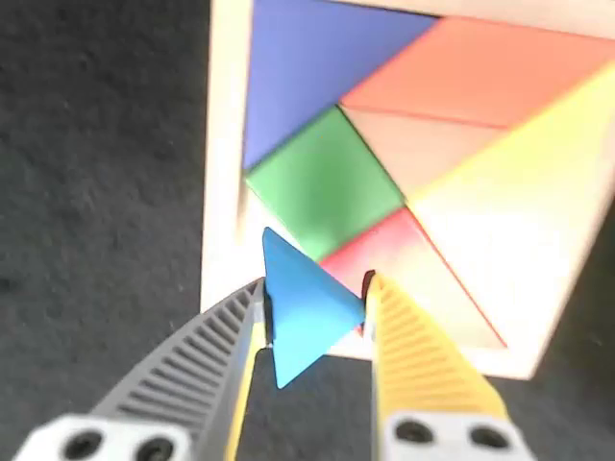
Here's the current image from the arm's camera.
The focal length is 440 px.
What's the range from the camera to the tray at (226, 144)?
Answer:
roughly 0.139 m
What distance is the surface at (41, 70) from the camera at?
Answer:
roughly 0.134 m
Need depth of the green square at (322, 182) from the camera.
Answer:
roughly 0.142 m
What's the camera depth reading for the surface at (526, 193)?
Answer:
roughly 0.141 m
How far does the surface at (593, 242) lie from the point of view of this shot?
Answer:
roughly 0.147 m
